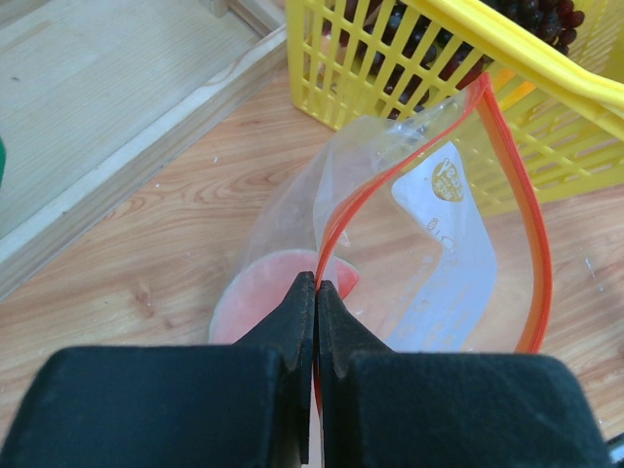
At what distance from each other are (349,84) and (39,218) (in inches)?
11.13

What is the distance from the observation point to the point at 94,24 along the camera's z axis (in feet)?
1.340

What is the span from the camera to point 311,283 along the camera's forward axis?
5.23 inches

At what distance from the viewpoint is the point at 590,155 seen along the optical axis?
0.255 meters

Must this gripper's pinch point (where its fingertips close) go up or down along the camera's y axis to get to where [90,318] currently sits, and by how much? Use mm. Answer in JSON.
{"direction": "down", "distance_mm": 56}

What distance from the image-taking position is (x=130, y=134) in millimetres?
388

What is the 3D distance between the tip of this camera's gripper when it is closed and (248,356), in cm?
11.6

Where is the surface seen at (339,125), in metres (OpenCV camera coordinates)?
(0.023, -0.119, 0.405)

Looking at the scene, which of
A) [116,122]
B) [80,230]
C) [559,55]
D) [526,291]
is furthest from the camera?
[526,291]

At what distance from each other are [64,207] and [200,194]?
12.0 centimetres

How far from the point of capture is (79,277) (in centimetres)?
35.2

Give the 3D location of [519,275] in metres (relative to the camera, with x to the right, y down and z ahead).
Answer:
(0.229, 0.043, 0.431)

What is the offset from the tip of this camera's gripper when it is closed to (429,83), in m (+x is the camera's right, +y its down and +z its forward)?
(0.082, -0.131, 0.126)

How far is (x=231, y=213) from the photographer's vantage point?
391 mm

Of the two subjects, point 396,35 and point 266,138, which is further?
point 266,138

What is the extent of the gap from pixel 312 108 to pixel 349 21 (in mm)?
139

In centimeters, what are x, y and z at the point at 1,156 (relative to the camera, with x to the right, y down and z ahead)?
(-30.1, -7.7, 35.7)

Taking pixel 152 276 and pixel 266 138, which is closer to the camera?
pixel 152 276

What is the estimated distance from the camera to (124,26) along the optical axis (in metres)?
0.414

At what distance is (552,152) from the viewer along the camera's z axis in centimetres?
27.0

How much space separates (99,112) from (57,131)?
0.044 meters

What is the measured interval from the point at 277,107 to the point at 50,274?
0.282 m

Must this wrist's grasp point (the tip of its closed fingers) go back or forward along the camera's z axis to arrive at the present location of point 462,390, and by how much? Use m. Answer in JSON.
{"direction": "back", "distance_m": 0.118}

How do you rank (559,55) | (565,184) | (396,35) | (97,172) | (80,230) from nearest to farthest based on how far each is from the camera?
(559,55) < (396,35) < (565,184) < (97,172) < (80,230)

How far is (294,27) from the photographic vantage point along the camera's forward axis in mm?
303

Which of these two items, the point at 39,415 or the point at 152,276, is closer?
the point at 39,415
